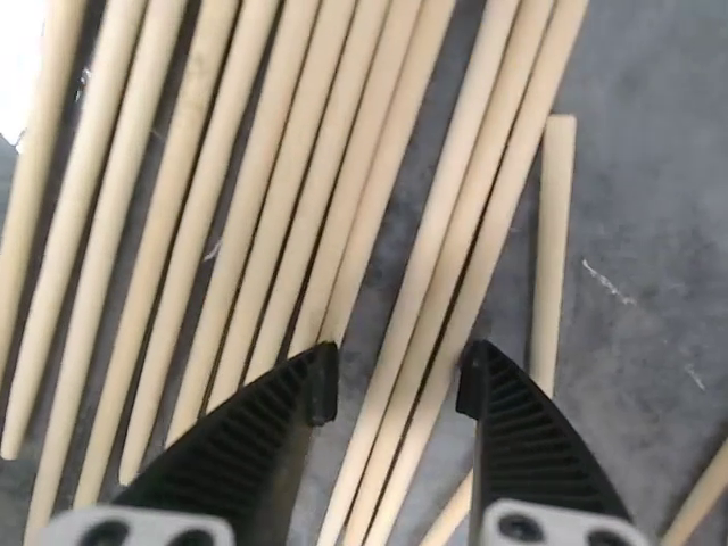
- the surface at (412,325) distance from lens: 0.13 meters.
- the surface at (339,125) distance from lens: 0.11 meters.
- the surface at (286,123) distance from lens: 0.11 meters.
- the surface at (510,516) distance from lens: 0.07 meters.
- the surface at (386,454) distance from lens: 0.14 meters.
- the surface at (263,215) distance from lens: 0.12 meters.
